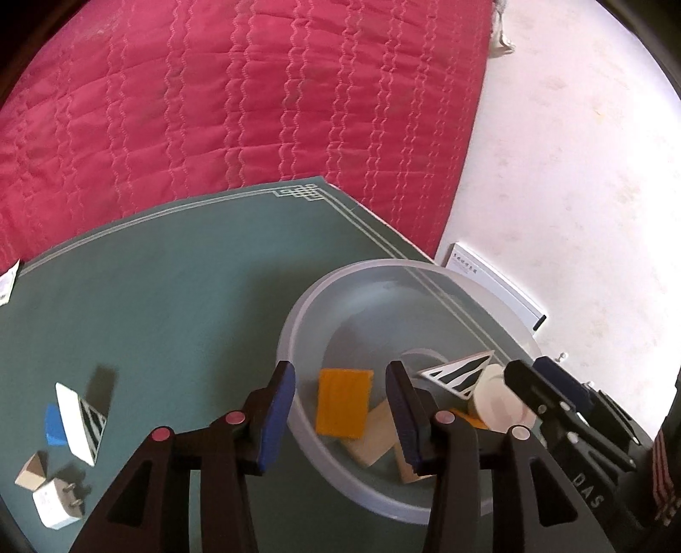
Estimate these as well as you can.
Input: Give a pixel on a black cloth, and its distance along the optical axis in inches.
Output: I can't find the black cloth in this picture.
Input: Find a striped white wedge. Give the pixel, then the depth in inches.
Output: (460, 370), 6.4 inches
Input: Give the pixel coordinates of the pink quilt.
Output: (213, 106)
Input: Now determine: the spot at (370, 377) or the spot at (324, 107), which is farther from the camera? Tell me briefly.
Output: The more distant is the spot at (324, 107).
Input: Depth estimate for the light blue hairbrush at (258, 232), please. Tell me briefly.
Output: I can't see the light blue hairbrush here.
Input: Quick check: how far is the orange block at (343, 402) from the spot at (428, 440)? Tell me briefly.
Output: Straight line: 3.2 inches.
